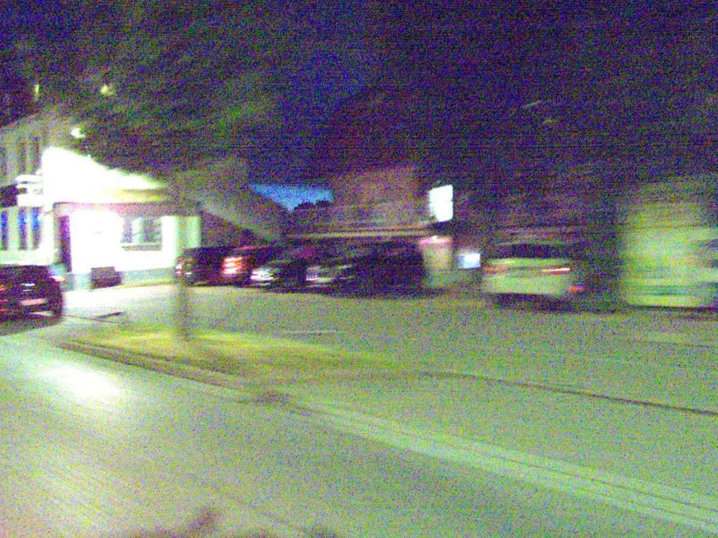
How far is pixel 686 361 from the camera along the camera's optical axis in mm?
6707

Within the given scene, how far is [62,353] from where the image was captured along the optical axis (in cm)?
993

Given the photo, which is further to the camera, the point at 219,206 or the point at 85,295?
the point at 219,206

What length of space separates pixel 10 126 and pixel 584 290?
2581 cm

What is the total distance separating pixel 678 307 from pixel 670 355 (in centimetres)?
357

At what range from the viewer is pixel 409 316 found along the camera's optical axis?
1164 cm

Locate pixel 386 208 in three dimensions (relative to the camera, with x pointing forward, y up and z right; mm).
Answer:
(27740, 2771, 1294)

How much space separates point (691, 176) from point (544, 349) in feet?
18.0

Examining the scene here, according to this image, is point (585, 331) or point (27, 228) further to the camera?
point (27, 228)

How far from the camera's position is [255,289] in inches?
827

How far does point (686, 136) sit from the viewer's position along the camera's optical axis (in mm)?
9789

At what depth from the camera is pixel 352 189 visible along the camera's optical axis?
29.4m

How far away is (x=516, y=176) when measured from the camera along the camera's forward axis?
15.8 metres

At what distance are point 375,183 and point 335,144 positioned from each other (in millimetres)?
3933

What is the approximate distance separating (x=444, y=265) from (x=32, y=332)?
16.8 meters

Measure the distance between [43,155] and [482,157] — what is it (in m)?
19.4

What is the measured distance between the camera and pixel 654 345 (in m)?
7.58

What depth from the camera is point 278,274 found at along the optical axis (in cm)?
1980

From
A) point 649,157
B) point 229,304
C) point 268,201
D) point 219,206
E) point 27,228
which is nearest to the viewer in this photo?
point 649,157

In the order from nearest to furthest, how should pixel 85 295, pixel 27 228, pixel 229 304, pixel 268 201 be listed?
pixel 229 304
pixel 85 295
pixel 27 228
pixel 268 201

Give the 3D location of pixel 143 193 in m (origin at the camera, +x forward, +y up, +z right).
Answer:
(27.21, 3.33, -9.66)

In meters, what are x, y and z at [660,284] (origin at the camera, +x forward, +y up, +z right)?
(10.07, -0.27, 5.25)

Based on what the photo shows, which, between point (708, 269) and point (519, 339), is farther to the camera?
point (708, 269)
